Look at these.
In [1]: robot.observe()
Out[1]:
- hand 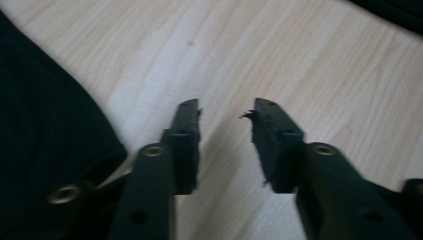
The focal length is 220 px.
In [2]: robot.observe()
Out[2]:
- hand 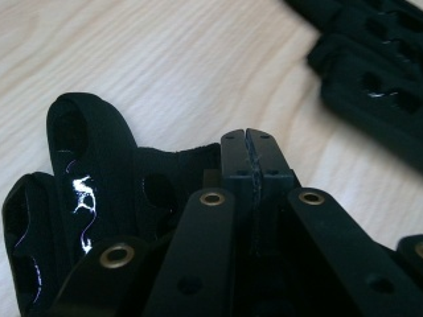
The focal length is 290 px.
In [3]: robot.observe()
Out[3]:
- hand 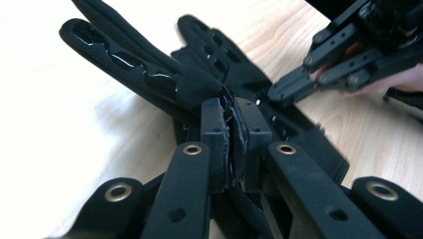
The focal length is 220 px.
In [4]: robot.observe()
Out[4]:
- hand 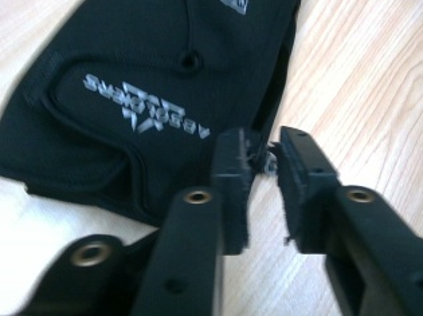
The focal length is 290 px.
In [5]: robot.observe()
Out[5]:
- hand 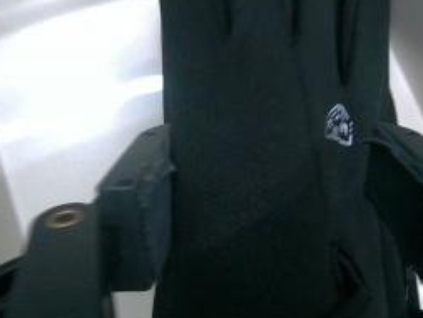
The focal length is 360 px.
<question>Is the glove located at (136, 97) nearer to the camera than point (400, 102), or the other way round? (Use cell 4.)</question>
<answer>the glove located at (136, 97)</answer>
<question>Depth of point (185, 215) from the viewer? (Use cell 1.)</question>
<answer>11.1 cm</answer>
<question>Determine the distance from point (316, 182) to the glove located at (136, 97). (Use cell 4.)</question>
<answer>7.9 cm</answer>
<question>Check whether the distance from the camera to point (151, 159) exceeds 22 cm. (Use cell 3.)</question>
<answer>no</answer>
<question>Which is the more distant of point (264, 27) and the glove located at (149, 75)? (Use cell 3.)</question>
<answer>point (264, 27)</answer>
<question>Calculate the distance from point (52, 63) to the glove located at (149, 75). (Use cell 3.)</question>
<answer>11.7 cm</answer>
